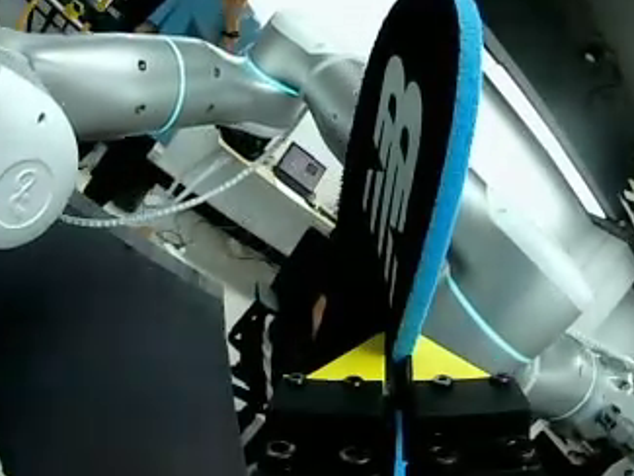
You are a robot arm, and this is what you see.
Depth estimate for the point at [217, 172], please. 10.3 ft.
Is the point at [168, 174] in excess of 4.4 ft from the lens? Yes.
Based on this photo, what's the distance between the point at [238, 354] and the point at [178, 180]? 6.2 ft.
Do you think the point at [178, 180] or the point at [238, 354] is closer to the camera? The point at [238, 354].
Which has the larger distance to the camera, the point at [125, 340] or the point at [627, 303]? The point at [627, 303].
